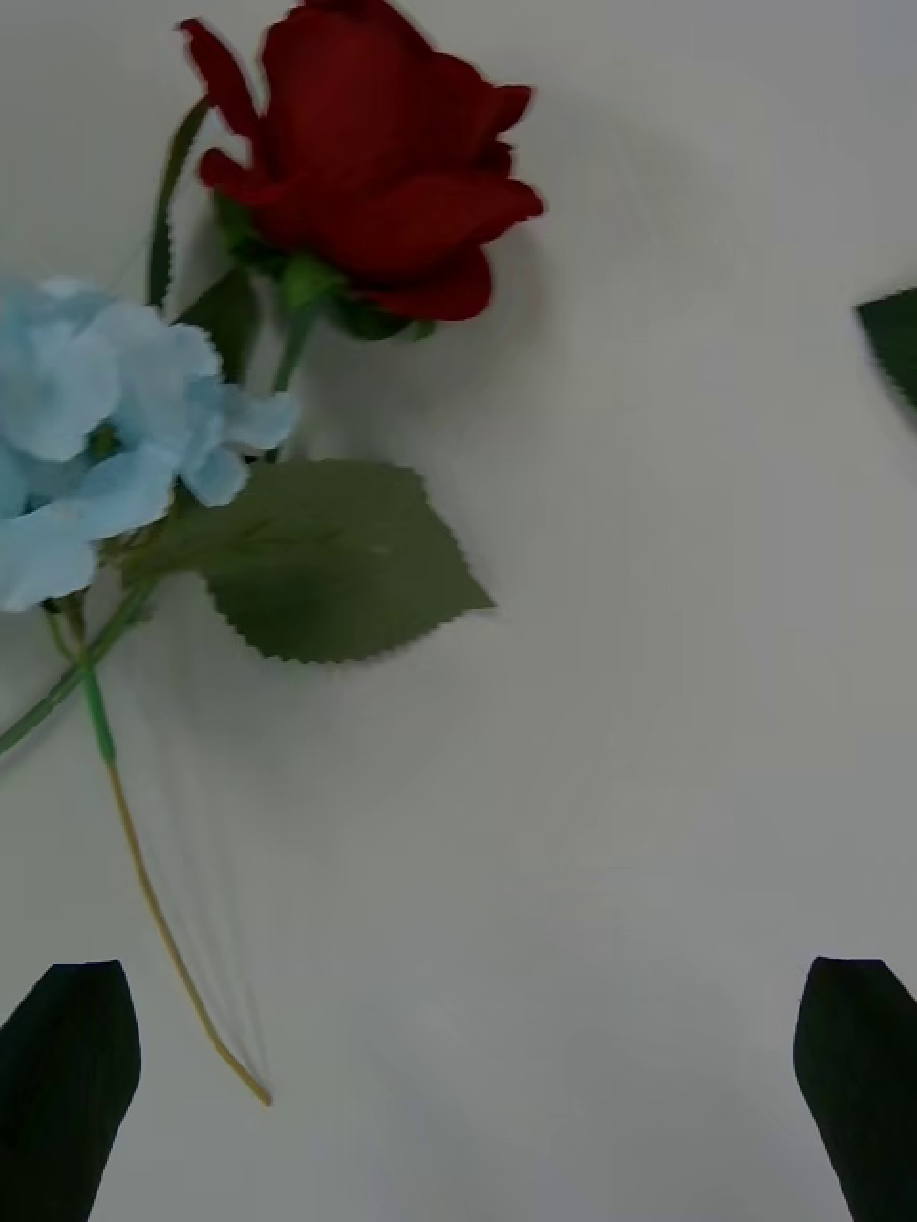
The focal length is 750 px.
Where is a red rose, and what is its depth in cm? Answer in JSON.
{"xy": [362, 142], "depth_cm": 16.7}
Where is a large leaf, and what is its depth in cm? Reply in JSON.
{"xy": [304, 562], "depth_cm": 24.7}
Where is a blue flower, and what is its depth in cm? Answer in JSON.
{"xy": [94, 417], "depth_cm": 16.2}
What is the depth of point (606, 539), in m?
0.22
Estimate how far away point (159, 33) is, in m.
0.25
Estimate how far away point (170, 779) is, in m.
0.27
